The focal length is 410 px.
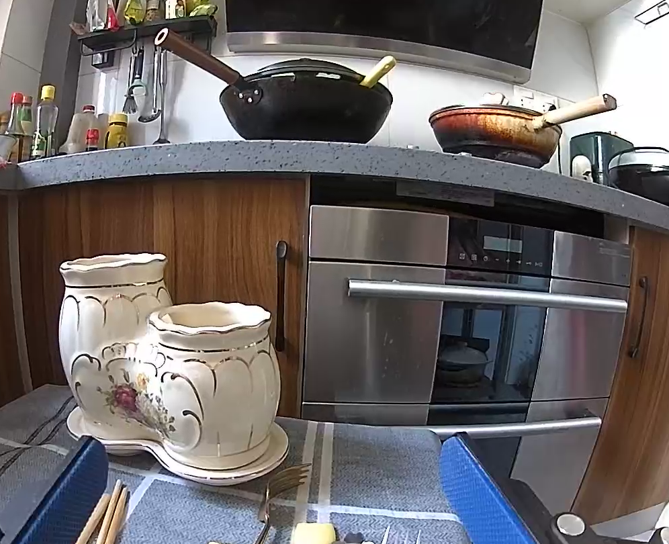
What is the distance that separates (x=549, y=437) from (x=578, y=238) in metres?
0.349

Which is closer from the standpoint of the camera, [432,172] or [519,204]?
[432,172]

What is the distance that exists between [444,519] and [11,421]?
381 millimetres

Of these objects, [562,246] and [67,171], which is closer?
[67,171]

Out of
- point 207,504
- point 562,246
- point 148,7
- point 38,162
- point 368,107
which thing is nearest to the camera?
point 207,504

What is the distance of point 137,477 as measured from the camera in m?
0.245

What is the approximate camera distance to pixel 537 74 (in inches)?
44.60

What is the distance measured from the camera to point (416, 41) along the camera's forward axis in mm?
1036

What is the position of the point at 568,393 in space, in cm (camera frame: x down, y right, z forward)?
(19.6, 42.5, 62.9)

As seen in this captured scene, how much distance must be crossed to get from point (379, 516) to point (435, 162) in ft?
1.474

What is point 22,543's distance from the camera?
0.048 meters

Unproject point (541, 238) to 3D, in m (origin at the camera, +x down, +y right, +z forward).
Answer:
(-0.062, 0.329, 0.599)

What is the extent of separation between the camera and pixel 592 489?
0.665 meters

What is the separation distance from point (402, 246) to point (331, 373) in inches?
8.26

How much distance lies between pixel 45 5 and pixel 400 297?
52.02 inches

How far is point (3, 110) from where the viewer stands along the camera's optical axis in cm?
75.7

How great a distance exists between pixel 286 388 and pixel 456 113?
2.165ft

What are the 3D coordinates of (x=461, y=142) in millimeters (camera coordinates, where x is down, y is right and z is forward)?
(-289, 286, 855)

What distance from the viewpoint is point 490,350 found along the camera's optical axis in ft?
2.003

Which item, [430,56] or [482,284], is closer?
[482,284]

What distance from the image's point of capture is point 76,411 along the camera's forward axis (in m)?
0.286

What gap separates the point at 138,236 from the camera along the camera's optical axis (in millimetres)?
544

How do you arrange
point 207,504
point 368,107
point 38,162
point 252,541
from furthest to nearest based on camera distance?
point 368,107 > point 38,162 > point 207,504 > point 252,541
